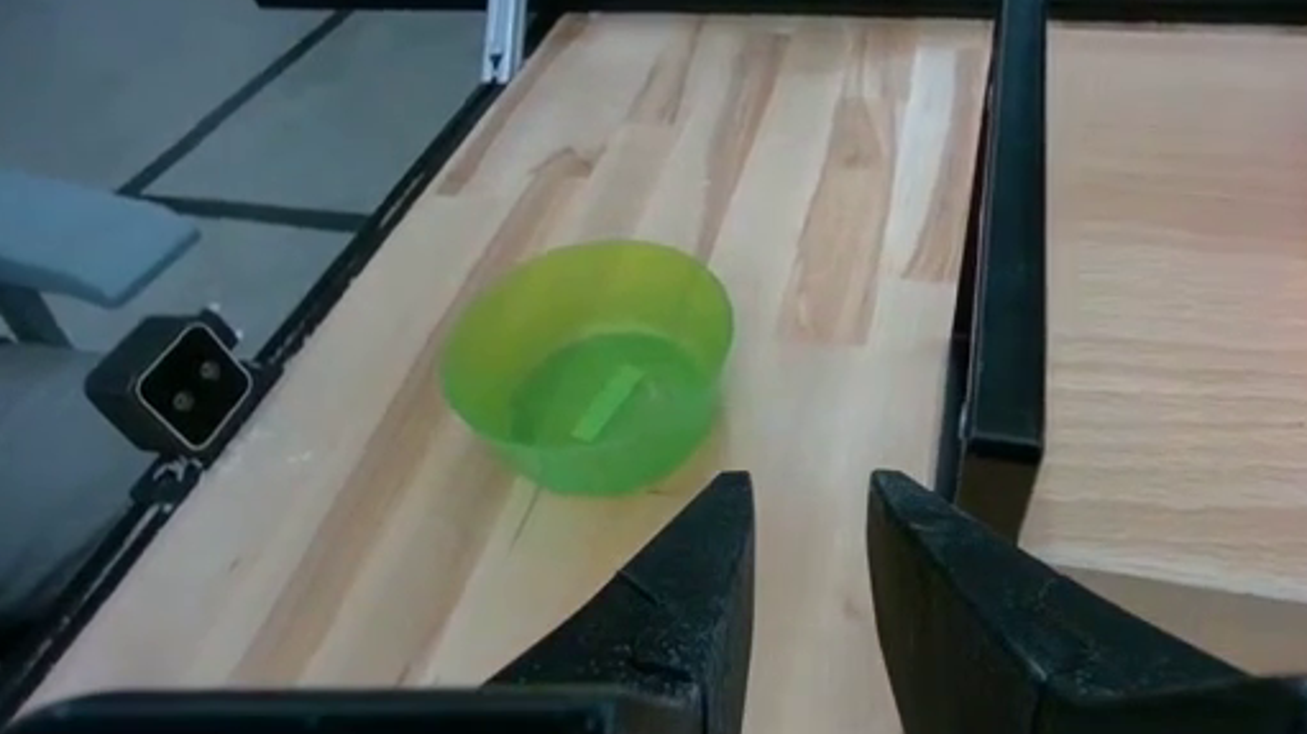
Tell me the width of the green bowl at (589, 341) in the real world. Give it in cm. Round it.
12 cm
What depth would a depth sensor at the camera report for the green bowl at (589, 341) in cm? Round it.
40 cm
